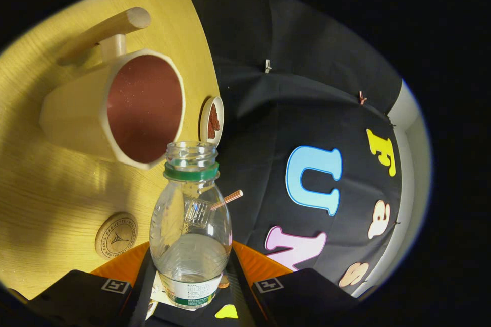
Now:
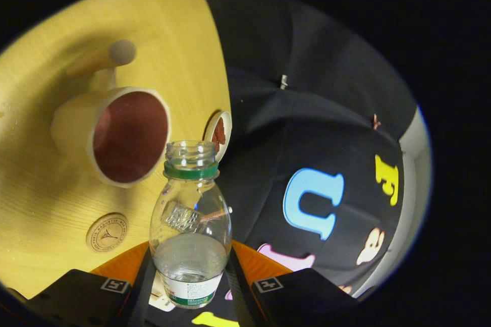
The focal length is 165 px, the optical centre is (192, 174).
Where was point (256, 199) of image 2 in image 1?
[258, 181]
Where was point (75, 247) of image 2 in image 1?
[84, 257]
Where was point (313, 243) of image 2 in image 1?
[321, 221]
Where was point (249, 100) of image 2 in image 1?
[235, 86]
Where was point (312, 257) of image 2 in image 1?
[323, 235]
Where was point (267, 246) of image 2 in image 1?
[277, 228]
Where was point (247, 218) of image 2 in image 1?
[252, 202]
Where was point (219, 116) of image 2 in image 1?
[212, 102]
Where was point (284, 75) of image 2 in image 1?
[268, 60]
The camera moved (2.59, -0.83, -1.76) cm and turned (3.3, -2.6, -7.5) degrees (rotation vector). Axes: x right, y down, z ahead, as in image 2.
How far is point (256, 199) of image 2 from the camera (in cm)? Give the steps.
Match in image 1: (258, 181)
Lens distortion: too large to triangulate
Depth by eye: about 62.6 cm
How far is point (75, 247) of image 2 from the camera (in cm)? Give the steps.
Match in image 1: (84, 257)
Lens distortion: too large to triangulate
Depth by eye: about 19.5 cm
